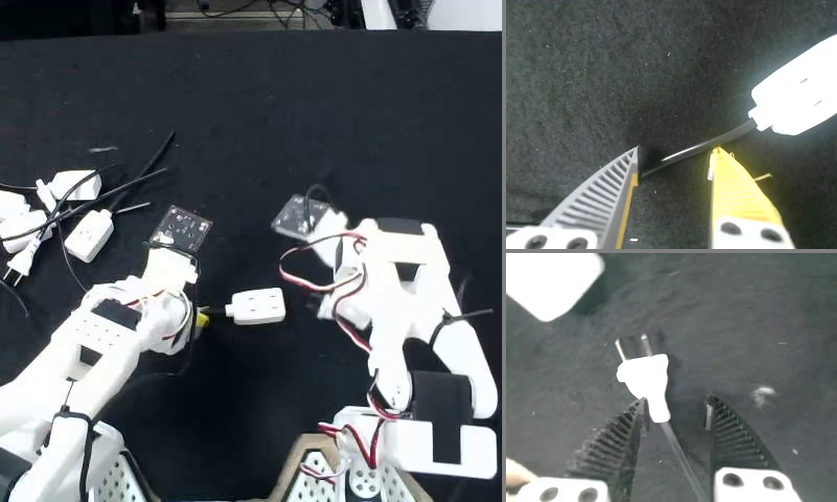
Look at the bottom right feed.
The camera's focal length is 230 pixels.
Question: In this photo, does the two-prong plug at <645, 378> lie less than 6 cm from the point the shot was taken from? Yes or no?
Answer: no

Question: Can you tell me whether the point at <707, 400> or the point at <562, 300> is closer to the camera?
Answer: The point at <562, 300> is nearer.

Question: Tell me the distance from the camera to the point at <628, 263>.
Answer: Looks like 9.8 cm.

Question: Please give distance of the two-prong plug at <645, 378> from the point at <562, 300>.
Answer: That's roughly 4.9 cm.

